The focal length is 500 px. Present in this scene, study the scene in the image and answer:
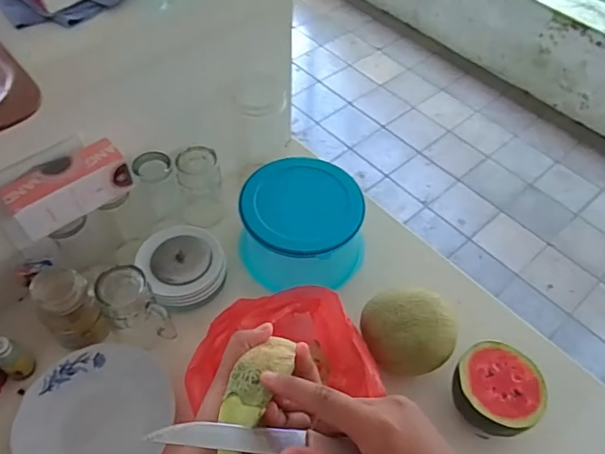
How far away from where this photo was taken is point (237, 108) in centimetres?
84.4

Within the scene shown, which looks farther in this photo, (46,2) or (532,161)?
(532,161)

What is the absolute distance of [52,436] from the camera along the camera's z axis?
67.1cm

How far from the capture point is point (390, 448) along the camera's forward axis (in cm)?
30.3

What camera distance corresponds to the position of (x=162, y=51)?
699mm

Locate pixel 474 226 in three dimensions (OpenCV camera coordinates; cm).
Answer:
(66.9, -0.1, 196.5)

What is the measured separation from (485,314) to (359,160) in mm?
1397

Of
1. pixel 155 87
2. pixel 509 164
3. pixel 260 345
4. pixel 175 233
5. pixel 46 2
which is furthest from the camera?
pixel 509 164

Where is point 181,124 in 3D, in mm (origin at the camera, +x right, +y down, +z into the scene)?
(-190, -160, 789)

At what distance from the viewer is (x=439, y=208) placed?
2.02m

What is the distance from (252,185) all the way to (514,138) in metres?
1.83

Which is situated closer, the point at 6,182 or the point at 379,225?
the point at 6,182

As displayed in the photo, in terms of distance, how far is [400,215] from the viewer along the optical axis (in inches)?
78.74

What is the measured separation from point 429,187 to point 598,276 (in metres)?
0.70

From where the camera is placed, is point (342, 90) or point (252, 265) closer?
point (252, 265)

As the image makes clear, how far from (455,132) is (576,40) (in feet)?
2.10

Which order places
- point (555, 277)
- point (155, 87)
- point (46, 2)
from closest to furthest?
point (46, 2) < point (155, 87) < point (555, 277)

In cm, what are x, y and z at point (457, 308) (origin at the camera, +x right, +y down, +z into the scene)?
(26.5, 13.9, 86.2)

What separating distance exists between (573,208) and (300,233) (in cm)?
172.4

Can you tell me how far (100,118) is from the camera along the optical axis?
0.69 metres

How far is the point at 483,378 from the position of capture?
2.168ft

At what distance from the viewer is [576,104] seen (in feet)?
7.80

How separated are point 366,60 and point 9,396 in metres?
2.34
